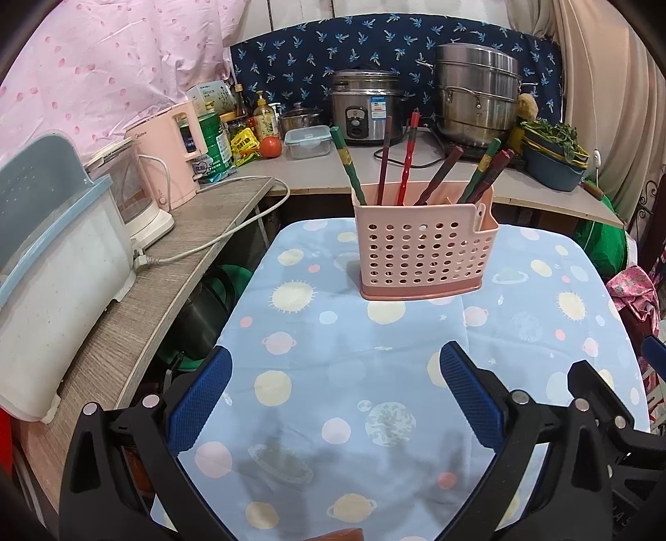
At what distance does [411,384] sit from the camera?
25.5 centimetres

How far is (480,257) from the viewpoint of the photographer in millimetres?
305

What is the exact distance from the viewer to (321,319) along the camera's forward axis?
338 mm

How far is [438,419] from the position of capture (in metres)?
0.22

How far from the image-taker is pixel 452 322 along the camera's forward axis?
305 millimetres

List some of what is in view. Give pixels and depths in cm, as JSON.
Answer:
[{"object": "chopsticks", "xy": [407, 160], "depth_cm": 28.3}, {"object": "pink utensil caddy", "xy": [420, 254], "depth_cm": 29.5}, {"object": "wooden shelf", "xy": [158, 291], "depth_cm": 31.6}]

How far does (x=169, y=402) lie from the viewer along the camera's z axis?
0.06 metres

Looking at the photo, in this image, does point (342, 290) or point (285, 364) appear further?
point (342, 290)

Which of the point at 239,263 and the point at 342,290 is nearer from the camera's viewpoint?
the point at 342,290

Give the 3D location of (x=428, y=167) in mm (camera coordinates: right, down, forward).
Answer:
(252, -274, 609)

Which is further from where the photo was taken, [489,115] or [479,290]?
[489,115]

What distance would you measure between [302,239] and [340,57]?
0.84 meters

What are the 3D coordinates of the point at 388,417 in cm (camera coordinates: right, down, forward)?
(5.7, 15.4, 23.1)

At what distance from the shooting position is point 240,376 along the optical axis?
0.28 metres

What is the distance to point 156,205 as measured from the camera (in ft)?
1.52

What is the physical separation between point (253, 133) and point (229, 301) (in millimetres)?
640

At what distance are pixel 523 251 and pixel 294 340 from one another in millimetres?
428

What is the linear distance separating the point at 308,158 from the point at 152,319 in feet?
2.05
